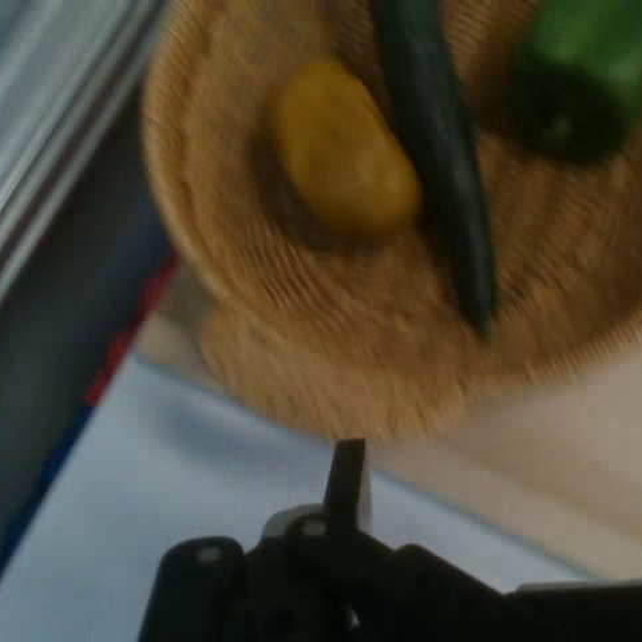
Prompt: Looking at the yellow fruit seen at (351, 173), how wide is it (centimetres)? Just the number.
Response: 5.1

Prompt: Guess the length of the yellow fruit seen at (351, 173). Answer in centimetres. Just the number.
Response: 8.9

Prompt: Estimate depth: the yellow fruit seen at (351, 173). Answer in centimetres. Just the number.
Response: 36.8

